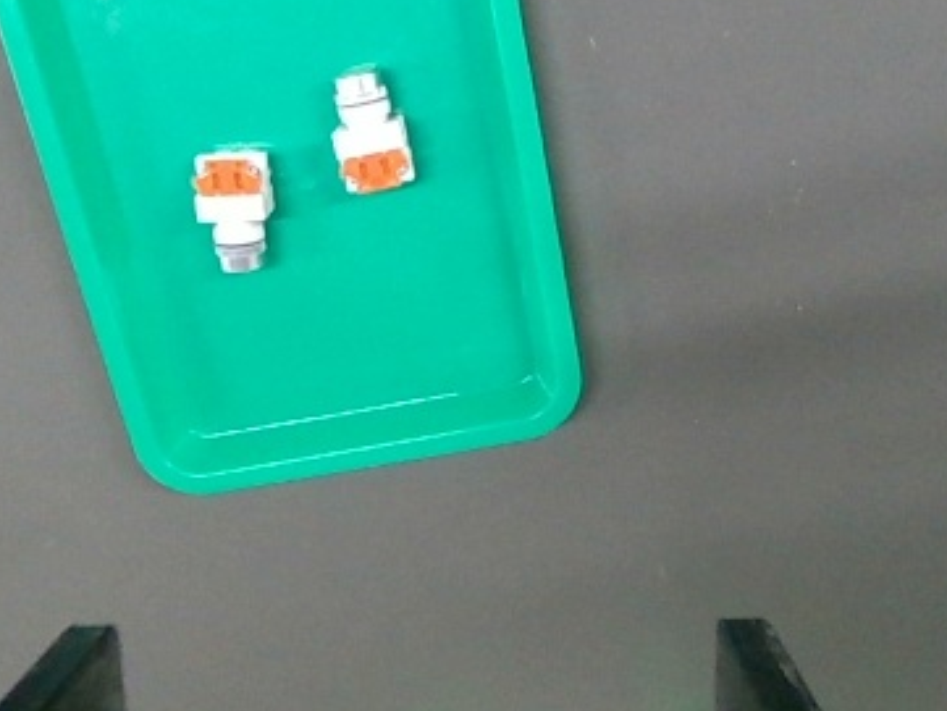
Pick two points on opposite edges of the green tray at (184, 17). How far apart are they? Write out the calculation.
Real size ≈ 26.4 cm
Edge pixels: (57, 215), (536, 120)
Size in pixels = √((536 - 57)² + (215 - 120)²) = 488 px
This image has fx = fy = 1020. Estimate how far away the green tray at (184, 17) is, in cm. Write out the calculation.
Distance = focal length · real size / size in pixels = 1020 · 26.4 / 488 = 55.2 cm
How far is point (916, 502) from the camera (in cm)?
63.8
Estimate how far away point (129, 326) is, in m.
0.575
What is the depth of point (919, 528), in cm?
64.4
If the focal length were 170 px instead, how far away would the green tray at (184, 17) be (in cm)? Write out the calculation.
Distance = focal length · real size / size in pixels = 170 · 26.4 / 488 = 9.2 cm
